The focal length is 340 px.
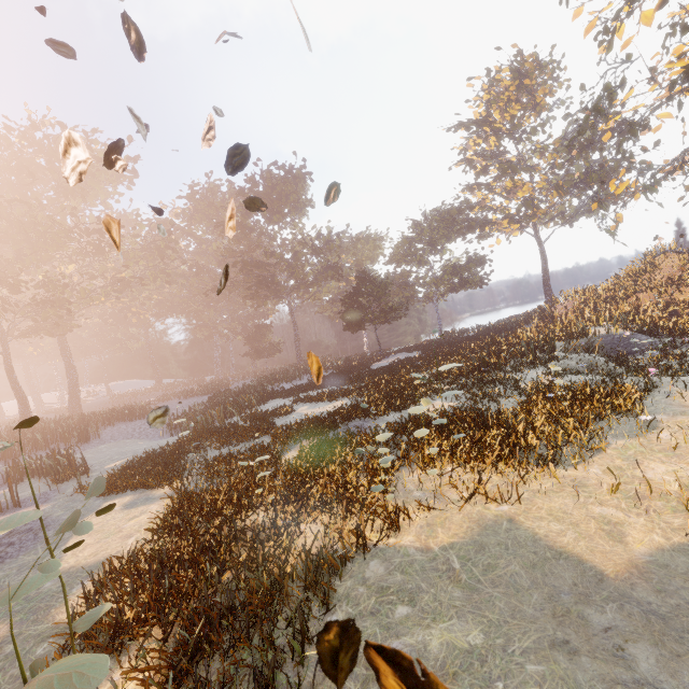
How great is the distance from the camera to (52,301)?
30312 millimetres

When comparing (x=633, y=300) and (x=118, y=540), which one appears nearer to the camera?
(x=118, y=540)

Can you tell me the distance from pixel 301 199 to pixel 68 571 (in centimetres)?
4531

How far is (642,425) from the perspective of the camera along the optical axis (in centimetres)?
729

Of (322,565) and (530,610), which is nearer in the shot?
(530,610)

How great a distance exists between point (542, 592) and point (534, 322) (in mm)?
29900

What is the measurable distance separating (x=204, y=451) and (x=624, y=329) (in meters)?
23.2

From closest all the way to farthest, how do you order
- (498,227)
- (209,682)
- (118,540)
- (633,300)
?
1. (209,682)
2. (118,540)
3. (633,300)
4. (498,227)

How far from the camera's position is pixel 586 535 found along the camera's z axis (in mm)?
4816

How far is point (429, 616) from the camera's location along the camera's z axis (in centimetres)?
398

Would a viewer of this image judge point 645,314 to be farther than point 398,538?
Yes

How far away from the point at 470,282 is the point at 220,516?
1781 inches

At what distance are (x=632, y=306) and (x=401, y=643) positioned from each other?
29511 millimetres

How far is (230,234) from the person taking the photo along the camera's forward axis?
11.3ft

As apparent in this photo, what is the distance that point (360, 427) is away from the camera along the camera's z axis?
40.5 ft

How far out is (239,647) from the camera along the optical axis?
4043 mm

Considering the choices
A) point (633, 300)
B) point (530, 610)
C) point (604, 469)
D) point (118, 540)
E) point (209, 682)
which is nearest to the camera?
point (209, 682)

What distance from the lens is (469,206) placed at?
4553cm

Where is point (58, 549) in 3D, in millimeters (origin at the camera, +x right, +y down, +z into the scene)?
(-6462, 4637, 7789)

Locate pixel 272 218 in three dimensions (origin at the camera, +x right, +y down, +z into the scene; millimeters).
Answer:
(-8955, -15823, 43094)

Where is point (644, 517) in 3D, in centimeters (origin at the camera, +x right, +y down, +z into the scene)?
(428, 247, 492)

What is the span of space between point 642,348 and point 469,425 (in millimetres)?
13609

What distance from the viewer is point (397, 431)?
408 inches
